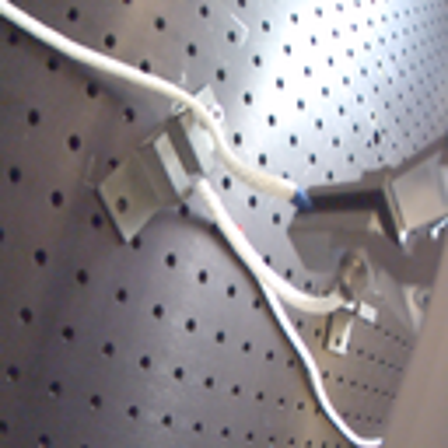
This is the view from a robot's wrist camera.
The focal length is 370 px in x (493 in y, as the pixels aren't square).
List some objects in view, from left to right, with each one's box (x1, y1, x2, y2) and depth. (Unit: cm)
- metal bracket: [98, 88, 224, 242]; 19.6 cm
- white cable: [259, 284, 382, 448]; 27.7 cm
- metal bracket: [326, 301, 378, 357]; 31.5 cm

